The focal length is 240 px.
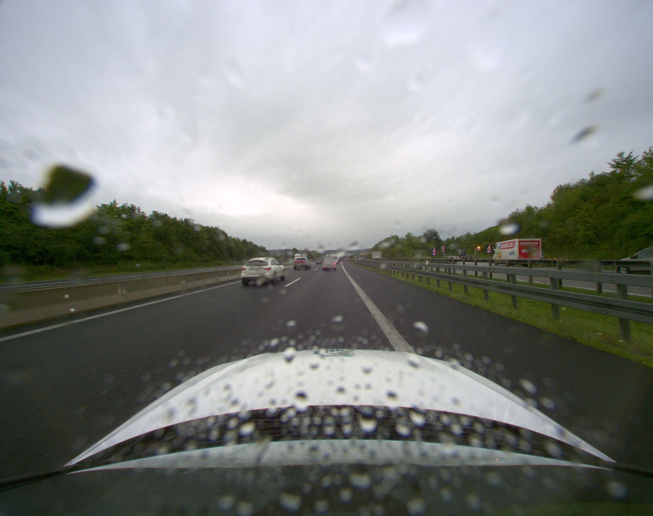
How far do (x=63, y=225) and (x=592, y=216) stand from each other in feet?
231

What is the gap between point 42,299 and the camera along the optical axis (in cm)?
648

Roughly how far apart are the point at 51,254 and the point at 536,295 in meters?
43.1

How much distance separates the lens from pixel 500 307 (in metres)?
6.88

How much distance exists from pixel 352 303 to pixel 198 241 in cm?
6774

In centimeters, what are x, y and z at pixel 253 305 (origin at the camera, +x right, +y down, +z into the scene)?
(-256, 160, 804)

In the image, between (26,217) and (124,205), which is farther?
(124,205)

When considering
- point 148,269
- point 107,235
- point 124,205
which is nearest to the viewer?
point 107,235

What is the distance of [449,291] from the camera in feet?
33.6

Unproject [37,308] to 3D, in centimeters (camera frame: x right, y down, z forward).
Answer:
(-761, 133, 634)

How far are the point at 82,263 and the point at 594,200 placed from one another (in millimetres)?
72288

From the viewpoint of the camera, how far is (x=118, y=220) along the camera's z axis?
130ft

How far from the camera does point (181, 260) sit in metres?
55.8

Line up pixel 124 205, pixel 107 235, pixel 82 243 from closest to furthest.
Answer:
pixel 82 243 < pixel 107 235 < pixel 124 205

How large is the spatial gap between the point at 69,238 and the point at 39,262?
5.76 metres

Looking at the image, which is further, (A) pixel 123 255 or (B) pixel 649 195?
(A) pixel 123 255

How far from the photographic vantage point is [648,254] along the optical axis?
1280cm

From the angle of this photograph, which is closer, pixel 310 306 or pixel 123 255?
pixel 310 306

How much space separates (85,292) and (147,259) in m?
46.1

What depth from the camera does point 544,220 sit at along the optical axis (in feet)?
133

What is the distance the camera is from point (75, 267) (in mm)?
31004

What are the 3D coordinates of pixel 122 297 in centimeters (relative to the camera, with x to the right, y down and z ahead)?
(-747, 144, 877)

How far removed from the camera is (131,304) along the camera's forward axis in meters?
8.51
